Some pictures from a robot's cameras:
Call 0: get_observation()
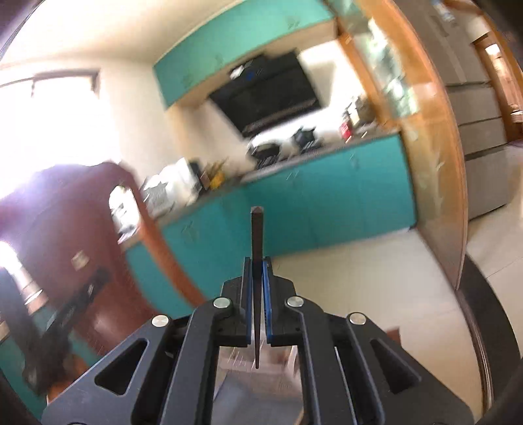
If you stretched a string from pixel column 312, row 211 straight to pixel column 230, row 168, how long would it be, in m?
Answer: 1.08
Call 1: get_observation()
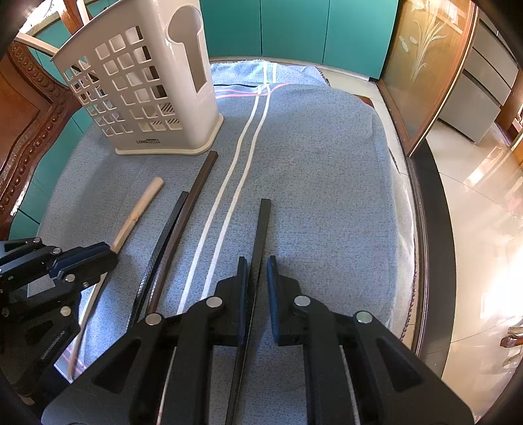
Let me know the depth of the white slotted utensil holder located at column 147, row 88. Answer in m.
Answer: 0.12
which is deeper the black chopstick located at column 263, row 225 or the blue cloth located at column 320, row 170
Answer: blue cloth
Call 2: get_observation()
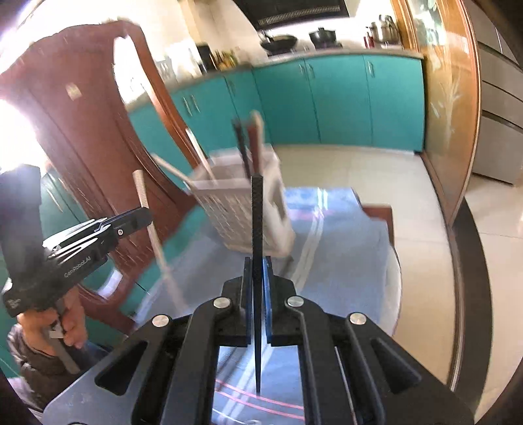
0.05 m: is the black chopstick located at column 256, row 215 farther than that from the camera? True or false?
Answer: true
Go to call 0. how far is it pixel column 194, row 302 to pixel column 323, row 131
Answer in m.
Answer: 1.84
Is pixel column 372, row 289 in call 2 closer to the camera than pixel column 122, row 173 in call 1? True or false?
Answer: false
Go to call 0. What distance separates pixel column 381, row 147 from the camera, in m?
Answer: 1.20
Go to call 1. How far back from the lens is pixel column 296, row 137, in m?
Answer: 0.18
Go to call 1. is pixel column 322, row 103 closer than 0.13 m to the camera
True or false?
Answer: false
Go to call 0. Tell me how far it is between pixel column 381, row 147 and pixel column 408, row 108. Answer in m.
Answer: 0.41
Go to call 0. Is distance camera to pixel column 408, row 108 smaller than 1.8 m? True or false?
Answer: true
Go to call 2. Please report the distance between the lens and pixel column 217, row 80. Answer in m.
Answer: 1.03
